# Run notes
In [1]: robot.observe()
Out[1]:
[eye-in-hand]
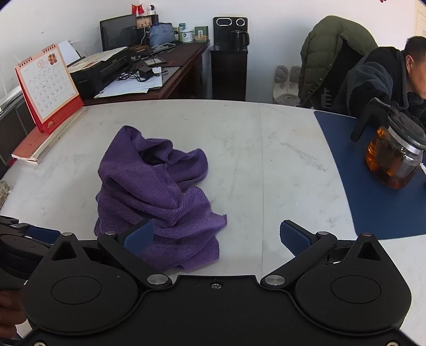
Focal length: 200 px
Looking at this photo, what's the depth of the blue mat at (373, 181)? 31.3 cm
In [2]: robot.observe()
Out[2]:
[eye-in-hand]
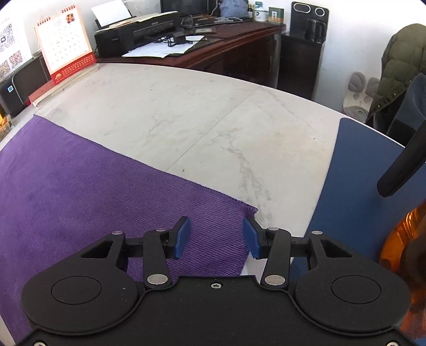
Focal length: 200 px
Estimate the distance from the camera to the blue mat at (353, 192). 17.9 cm
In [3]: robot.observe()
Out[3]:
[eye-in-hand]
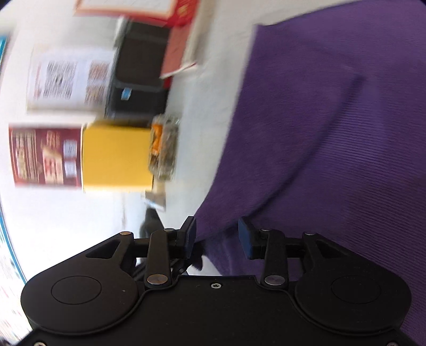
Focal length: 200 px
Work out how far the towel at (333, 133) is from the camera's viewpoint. 11.9 cm
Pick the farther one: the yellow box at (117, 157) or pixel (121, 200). pixel (121, 200)
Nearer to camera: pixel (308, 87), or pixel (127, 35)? pixel (308, 87)
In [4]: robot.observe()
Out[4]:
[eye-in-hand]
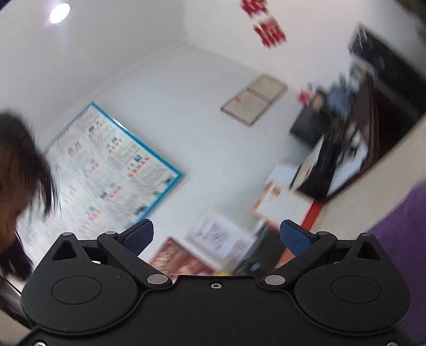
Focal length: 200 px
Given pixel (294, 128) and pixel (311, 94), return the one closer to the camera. pixel (294, 128)
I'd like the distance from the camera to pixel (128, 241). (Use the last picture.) 9.2 cm
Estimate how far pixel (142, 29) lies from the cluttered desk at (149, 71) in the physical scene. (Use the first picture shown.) 111.3 cm
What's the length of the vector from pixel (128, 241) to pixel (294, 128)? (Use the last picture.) 159.3 cm
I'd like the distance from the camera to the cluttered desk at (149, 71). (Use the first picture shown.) 73.9 cm
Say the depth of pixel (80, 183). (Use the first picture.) 33.8 cm
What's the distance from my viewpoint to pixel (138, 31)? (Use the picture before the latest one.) 37.7 cm
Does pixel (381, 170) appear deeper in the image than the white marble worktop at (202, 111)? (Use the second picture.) nope
